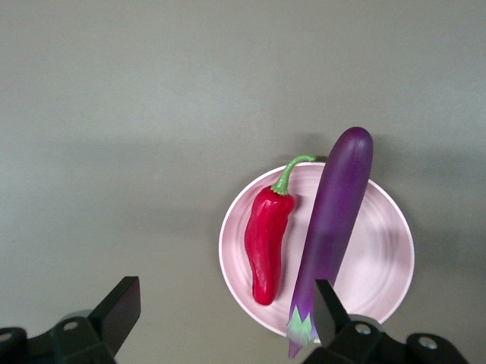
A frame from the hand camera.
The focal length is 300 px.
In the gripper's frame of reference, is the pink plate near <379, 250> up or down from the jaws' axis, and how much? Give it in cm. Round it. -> Down 2 centimeters.
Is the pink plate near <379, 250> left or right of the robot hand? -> Right.
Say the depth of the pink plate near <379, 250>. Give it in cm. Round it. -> 31 centimeters.
